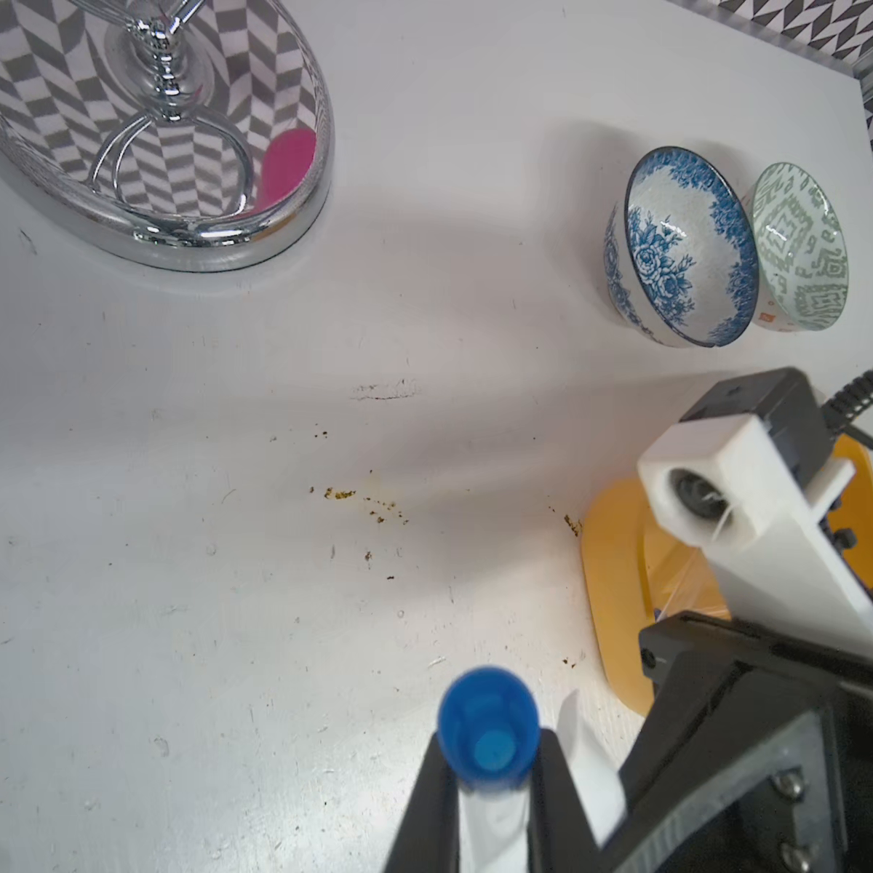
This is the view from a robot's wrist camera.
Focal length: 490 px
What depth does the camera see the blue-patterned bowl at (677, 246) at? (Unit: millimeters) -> 367
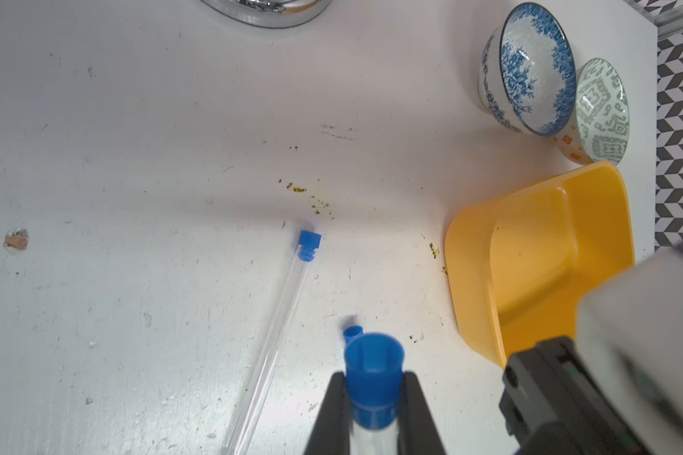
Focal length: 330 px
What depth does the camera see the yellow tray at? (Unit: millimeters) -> 406
